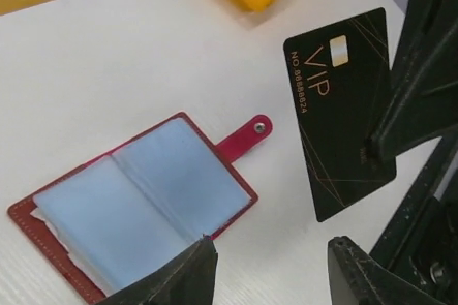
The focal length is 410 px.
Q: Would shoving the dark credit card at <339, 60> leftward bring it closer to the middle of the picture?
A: yes
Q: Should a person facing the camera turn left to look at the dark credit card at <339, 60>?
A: yes
